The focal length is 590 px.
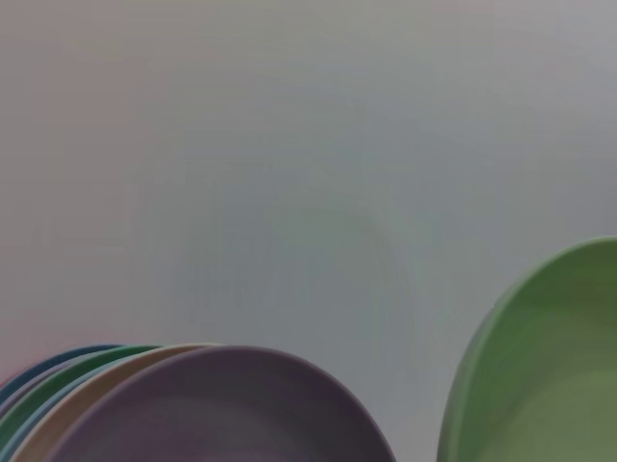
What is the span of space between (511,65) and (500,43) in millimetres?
26

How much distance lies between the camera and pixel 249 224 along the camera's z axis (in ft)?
1.629

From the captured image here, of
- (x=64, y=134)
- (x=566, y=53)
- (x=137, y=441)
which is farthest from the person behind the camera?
(x=566, y=53)

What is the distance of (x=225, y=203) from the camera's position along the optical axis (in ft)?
1.604

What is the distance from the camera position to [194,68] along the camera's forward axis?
48.6cm

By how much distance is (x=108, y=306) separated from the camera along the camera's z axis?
1.460 feet

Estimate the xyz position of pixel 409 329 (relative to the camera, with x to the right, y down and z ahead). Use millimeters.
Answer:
(101, 91, 554)

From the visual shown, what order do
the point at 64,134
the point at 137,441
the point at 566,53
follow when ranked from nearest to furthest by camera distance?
1. the point at 137,441
2. the point at 64,134
3. the point at 566,53

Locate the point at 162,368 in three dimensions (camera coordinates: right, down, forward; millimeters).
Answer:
(-60, 58, 252)

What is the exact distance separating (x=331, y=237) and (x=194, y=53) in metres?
0.195

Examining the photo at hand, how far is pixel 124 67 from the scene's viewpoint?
464mm

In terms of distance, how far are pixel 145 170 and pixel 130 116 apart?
0.043 metres

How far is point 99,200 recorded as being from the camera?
0.449m

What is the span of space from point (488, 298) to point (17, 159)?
44.5cm

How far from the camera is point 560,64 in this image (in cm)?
66.5

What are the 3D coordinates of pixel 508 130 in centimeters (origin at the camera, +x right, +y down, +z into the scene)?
(21.8, -11.0, 62.6)

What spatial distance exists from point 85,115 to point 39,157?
0.047 m

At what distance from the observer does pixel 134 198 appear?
460mm

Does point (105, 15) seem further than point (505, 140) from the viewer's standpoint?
No

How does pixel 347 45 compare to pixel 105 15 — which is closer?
pixel 105 15

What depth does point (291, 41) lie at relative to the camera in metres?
0.523

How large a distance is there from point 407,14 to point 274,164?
208mm
